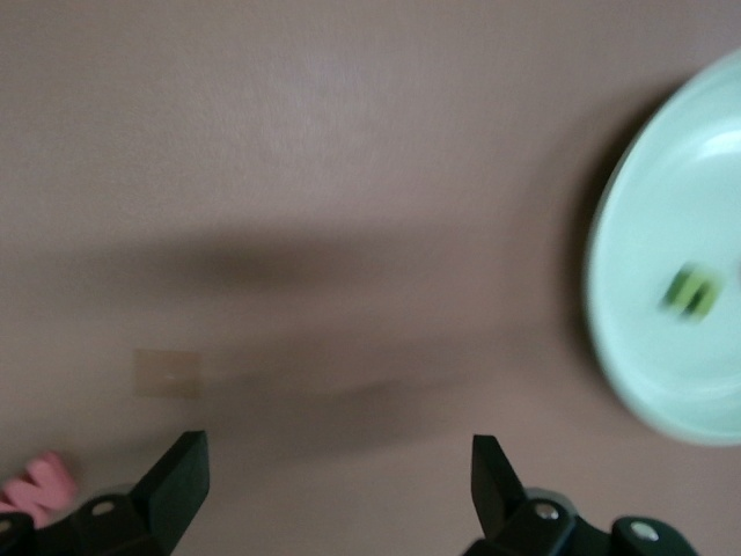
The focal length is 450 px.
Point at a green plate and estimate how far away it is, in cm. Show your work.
Location: (667, 220)
Edge pixels: (663, 108), (663, 431)
Size in the image = 431 − 108 = 323 px
True size ≈ 16.1 cm
Depth = focal length × true size / size in the image = 450 × 16.1 / 323 = 22.4 cm
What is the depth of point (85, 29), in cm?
17.9
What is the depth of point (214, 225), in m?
0.201
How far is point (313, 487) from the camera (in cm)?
23.2
